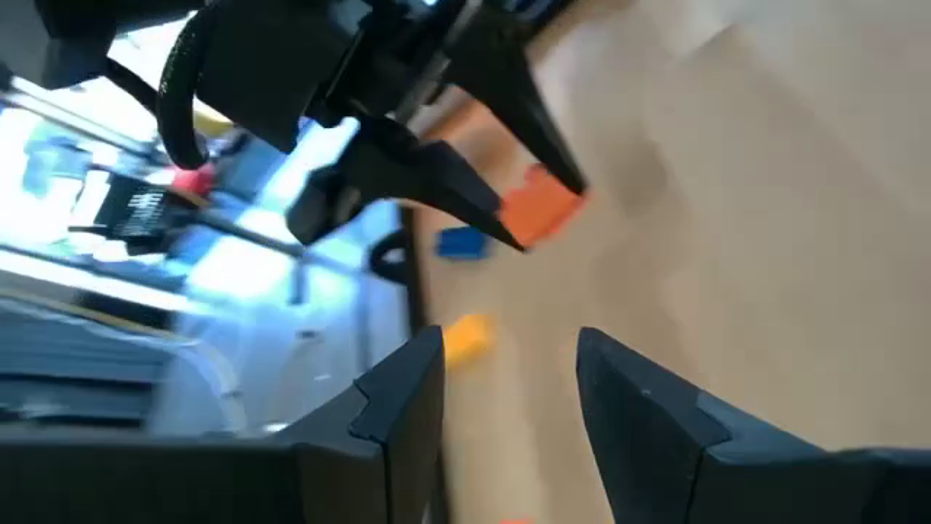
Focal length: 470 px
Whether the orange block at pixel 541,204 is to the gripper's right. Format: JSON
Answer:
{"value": true}
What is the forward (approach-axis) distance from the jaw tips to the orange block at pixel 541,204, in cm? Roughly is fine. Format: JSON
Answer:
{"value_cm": 11}
